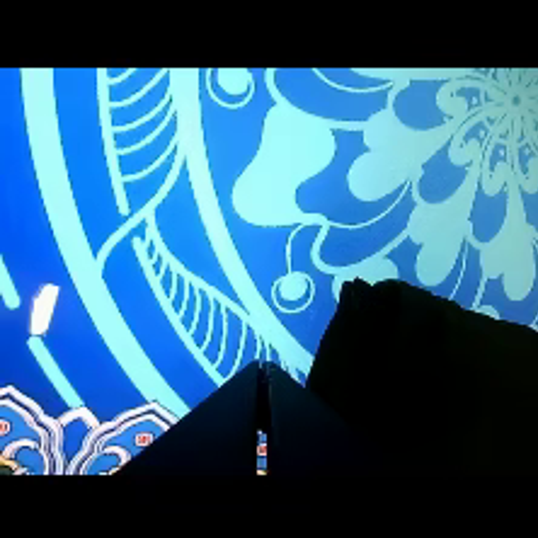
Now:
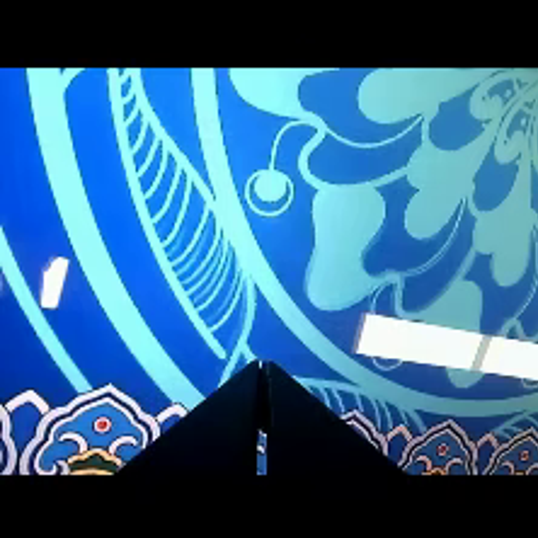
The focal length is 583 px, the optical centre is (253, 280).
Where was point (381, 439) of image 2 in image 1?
hidden
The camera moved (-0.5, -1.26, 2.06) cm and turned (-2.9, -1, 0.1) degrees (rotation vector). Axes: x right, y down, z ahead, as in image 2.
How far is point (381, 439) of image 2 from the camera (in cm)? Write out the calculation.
Same point in image 1: hidden, so can't triangulate
Estimated depth ≈ 51.2 cm
